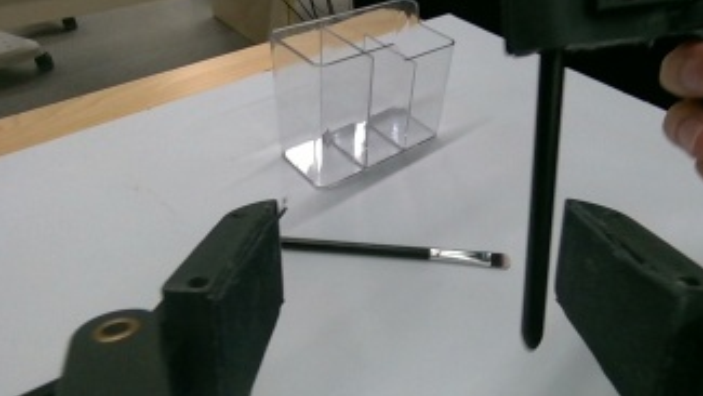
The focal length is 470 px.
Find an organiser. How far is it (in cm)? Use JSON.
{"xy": [360, 59], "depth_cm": 29.9}
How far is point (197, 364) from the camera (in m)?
0.069
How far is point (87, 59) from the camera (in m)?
1.701
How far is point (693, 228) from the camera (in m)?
0.346
